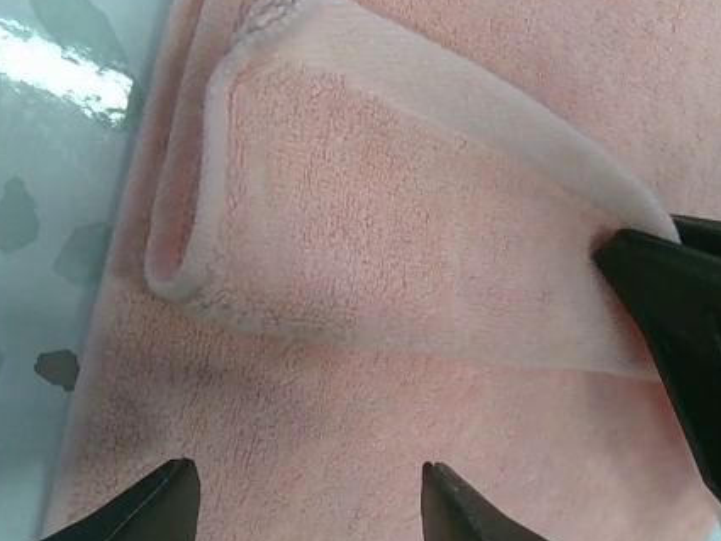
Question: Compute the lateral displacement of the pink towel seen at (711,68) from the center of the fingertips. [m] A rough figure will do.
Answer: Around 0.13 metres right.

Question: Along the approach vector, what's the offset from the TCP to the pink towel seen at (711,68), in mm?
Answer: About 127 millimetres.

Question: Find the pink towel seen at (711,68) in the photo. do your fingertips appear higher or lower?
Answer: In the photo, the fingertips appear lower than the pink towel seen at (711,68).

